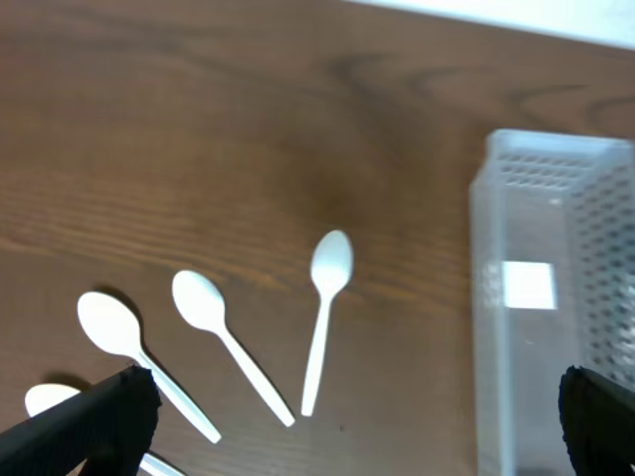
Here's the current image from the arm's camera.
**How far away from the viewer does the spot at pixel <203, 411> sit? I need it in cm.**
37

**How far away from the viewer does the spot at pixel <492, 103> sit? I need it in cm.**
46

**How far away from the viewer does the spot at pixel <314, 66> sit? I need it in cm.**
48

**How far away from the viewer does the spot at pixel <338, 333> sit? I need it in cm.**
39

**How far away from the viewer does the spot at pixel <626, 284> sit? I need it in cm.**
33

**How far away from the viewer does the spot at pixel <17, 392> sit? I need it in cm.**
38

